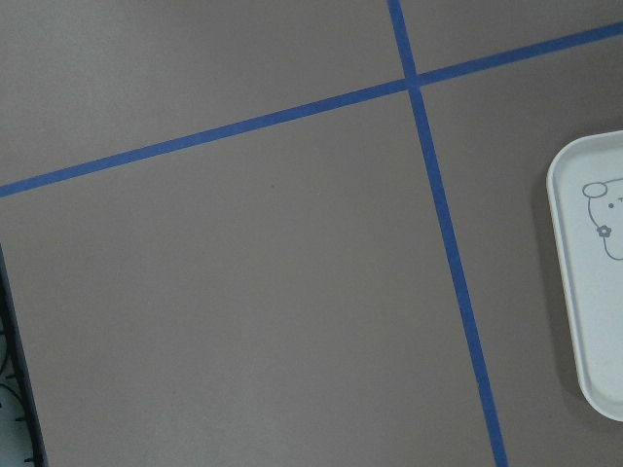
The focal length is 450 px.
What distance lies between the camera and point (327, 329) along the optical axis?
38.6 centimetres

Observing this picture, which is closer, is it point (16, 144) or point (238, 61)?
point (238, 61)

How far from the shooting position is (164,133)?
403 millimetres

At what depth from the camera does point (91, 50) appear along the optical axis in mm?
411

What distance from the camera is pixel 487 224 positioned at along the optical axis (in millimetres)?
368

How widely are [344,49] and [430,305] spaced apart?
227 mm

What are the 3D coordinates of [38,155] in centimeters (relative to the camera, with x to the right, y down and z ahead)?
(-25.4, -7.5, 41.9)

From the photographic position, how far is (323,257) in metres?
0.386

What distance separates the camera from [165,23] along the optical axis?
402 mm

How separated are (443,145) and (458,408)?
0.217 m

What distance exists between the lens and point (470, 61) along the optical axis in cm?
37.0

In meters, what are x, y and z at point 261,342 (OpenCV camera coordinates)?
(-0.044, 0.093, 0.393)

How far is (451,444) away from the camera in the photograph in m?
0.373

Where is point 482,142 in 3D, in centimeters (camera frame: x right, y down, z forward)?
(13.9, -7.6, 36.9)

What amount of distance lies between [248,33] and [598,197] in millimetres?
318

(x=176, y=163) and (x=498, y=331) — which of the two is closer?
(x=498, y=331)

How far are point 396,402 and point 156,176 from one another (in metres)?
0.286

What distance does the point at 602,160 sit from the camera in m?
0.355

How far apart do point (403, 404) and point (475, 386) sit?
60 mm

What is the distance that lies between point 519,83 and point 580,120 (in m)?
0.056

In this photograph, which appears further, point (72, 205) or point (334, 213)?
point (72, 205)
